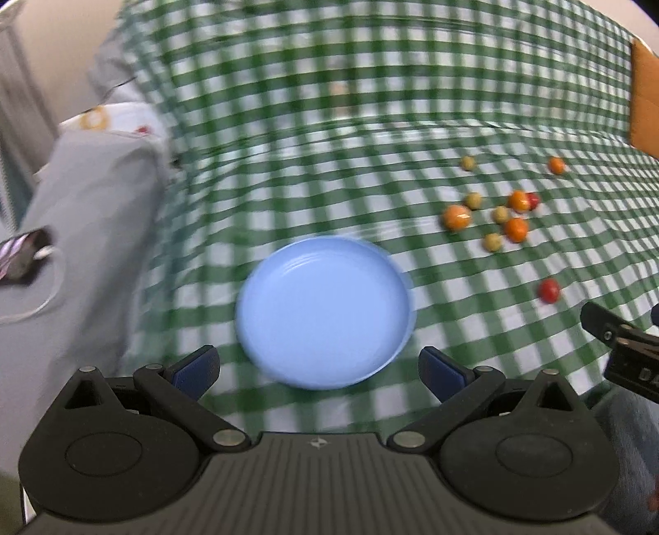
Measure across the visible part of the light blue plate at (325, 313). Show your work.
Physical span ≈ 19.9 cm
Edges: (256, 366), (392, 260)
Apparent span = √((392 - 256)² + (366 - 260)²) = 172 px
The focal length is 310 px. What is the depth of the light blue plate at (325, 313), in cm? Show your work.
Depth = focal length × physical span / apparent span = 310 × 19.9 / 172 = 35.9 cm
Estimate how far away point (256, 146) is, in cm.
58.2
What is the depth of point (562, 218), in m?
0.410
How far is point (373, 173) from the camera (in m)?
0.498
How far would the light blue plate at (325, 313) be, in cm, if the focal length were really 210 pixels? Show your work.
Depth = focal length × physical span / apparent span = 210 × 19.9 / 172 = 24.3 cm
